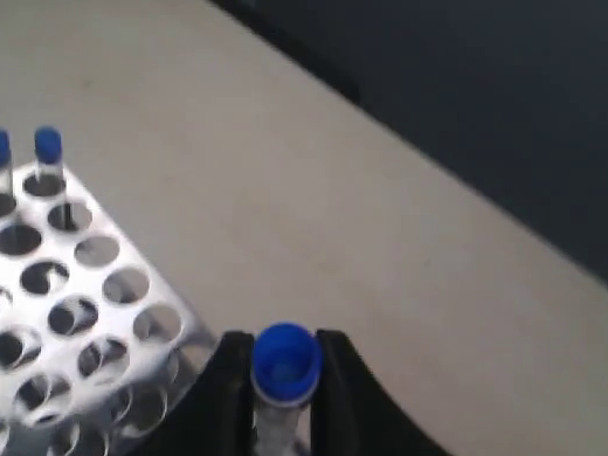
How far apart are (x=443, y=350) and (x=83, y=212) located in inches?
9.43

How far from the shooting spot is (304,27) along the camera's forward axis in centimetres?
101.5

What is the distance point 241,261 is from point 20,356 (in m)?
0.18

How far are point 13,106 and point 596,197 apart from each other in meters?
0.65

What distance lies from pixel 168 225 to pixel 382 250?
0.16m

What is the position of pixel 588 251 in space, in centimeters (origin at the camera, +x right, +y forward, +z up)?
(36.7, 76.1, -3.1)

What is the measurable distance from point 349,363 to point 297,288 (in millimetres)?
294

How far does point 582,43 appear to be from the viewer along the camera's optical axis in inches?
26.30

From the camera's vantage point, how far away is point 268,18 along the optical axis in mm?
1077

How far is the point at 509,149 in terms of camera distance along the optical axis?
79.3 cm

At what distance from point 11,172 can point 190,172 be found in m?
0.18

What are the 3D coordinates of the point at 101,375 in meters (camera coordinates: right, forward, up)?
(-0.085, 0.241, -0.062)

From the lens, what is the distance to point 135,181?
1.434 feet

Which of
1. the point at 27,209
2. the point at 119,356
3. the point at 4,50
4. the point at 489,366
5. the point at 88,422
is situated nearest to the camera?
the point at 88,422

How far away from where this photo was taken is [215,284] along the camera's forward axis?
38.4cm

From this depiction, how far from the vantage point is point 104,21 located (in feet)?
1.93

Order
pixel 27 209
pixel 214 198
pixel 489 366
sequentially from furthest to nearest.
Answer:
pixel 214 198 > pixel 489 366 > pixel 27 209

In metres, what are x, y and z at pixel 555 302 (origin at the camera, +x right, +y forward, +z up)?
(0.183, 0.430, -0.054)

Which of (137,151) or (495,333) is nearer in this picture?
(495,333)

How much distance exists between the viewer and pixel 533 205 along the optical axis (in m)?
0.80

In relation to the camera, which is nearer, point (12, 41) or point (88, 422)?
point (88, 422)

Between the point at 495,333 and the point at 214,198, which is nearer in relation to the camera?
the point at 495,333

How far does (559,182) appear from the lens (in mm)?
756
